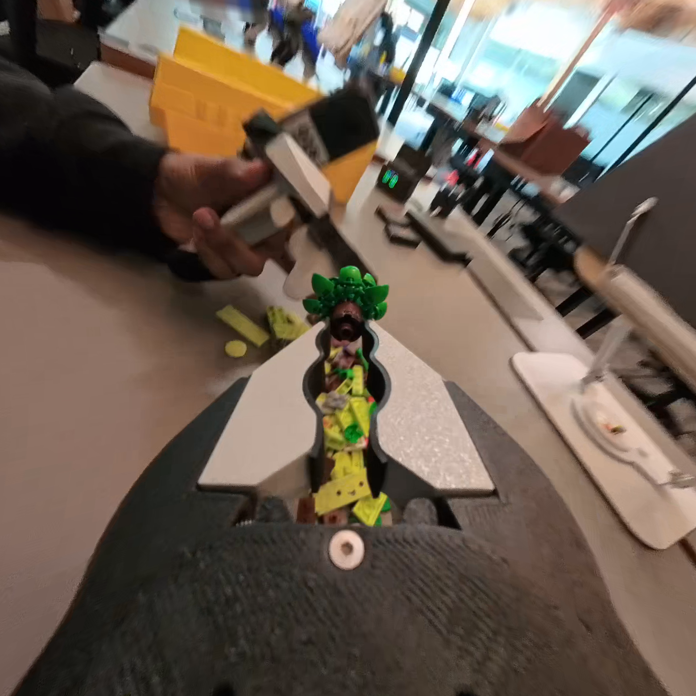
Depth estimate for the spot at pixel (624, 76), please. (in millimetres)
4630

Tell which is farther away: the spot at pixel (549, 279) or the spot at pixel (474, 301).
spot at pixel (549, 279)

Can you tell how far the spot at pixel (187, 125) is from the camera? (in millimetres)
368

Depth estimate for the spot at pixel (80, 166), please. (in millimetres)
220

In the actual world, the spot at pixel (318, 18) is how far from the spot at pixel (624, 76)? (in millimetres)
4852

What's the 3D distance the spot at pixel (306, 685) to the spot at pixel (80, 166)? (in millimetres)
323

